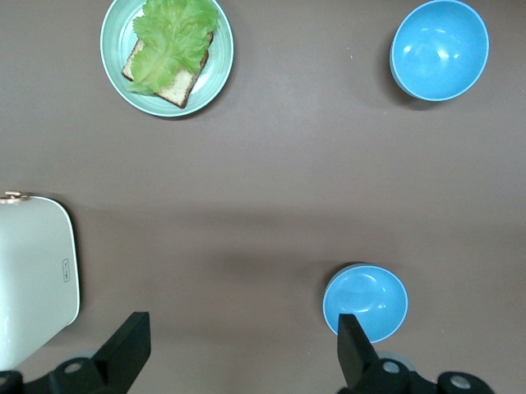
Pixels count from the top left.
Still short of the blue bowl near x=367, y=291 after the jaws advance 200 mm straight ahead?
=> Yes.
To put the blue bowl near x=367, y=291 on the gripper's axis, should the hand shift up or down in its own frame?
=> Down.
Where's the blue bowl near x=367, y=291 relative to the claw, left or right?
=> Right.
